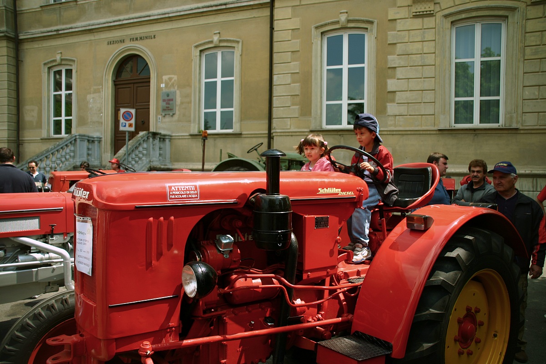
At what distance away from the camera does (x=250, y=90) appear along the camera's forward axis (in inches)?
532

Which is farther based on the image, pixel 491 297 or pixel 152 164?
pixel 152 164

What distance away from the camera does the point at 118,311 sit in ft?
6.64

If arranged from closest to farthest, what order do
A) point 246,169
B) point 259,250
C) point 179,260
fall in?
point 179,260 < point 259,250 < point 246,169

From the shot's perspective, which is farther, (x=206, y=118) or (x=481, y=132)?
(x=206, y=118)

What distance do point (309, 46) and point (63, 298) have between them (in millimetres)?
11167

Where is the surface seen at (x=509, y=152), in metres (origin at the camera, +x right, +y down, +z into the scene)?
(5.83, -0.72, 10.91)

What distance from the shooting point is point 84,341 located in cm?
215

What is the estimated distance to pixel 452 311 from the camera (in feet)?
8.58

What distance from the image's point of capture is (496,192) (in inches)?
168

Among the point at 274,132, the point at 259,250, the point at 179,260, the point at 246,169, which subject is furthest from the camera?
the point at 274,132

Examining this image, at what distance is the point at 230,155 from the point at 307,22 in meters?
4.38

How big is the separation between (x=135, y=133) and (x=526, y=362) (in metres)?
14.3

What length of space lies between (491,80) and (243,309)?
36.5 feet

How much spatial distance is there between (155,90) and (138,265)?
13.5m

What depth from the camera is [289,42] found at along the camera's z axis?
1279 cm

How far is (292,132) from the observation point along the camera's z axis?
41.9ft

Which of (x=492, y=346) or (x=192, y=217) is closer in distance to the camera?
(x=192, y=217)

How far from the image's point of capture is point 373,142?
11.8ft

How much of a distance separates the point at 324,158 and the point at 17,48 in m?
17.1

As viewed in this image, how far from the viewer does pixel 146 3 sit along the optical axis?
14.8 metres

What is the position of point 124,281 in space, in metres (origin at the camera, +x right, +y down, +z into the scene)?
(-0.68, 0.46, 2.04)

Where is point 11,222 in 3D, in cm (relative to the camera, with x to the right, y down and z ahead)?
(-255, 39, 432)
